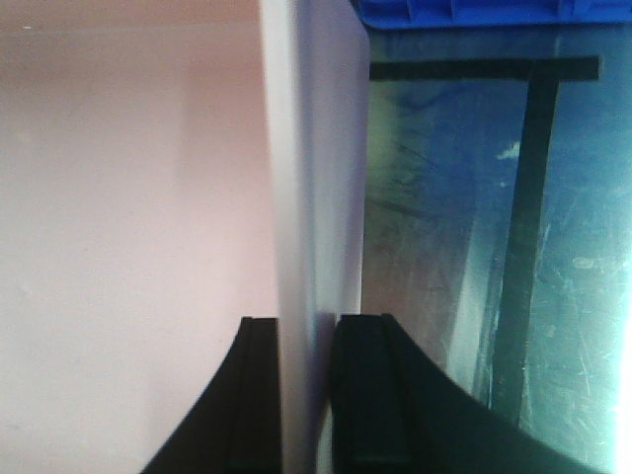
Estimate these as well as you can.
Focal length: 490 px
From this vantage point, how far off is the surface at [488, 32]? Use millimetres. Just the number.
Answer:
335
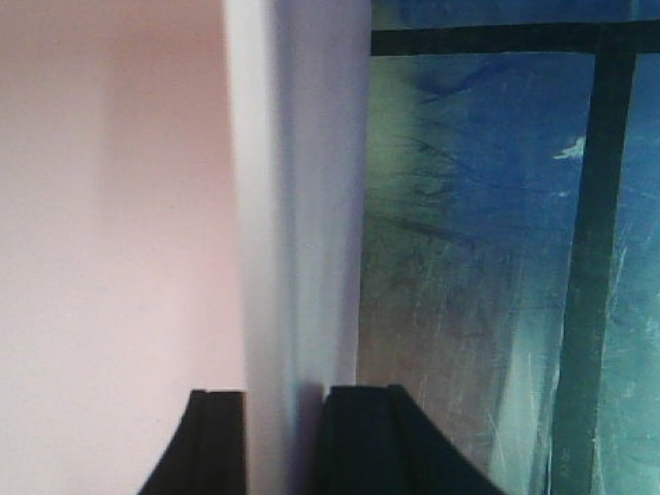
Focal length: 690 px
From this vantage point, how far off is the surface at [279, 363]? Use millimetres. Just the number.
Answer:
82
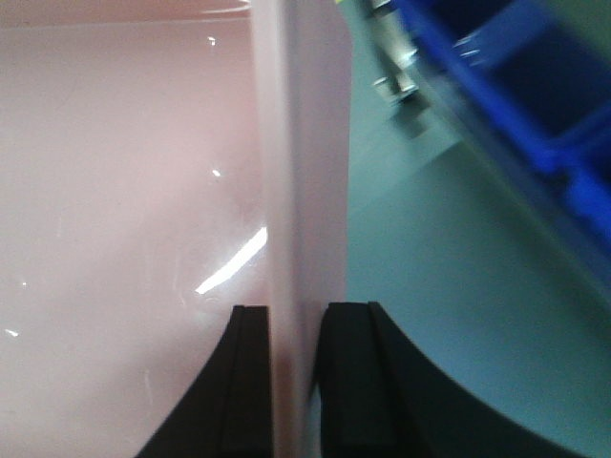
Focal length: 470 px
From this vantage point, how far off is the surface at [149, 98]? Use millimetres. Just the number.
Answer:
197
